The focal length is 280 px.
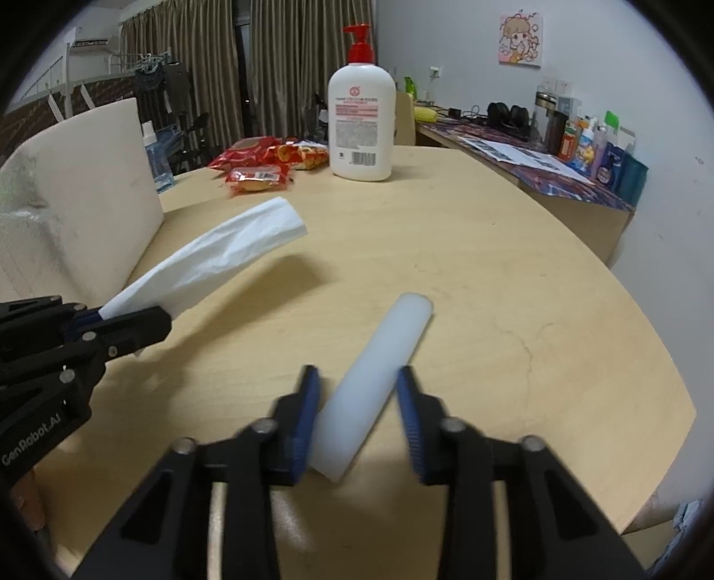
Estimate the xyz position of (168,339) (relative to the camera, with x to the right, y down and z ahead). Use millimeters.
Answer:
(-119, 22, 142)

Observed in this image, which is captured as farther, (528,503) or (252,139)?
(252,139)

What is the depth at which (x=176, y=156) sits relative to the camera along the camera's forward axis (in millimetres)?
2389

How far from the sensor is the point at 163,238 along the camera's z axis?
0.752ft

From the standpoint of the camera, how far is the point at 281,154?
12.58 inches

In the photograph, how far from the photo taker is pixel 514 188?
0.330 m

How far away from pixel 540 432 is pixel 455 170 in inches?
14.57

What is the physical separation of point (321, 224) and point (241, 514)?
0.728ft

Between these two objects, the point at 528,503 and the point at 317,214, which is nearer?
the point at 528,503

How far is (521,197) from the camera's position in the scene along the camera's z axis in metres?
0.308

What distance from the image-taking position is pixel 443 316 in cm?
16.0

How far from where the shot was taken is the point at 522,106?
79.2 centimetres

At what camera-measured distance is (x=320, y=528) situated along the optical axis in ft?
0.264

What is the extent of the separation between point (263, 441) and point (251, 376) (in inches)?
2.66

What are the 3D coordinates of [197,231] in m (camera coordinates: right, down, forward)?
(-0.159, -0.072, 0.233)

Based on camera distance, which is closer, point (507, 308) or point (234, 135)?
point (507, 308)

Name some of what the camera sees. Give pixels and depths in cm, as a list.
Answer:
- white foam cylinder (379, 379): 12.1 cm
- tissue (223, 259): 12.7 cm

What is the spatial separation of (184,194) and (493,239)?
393 millimetres
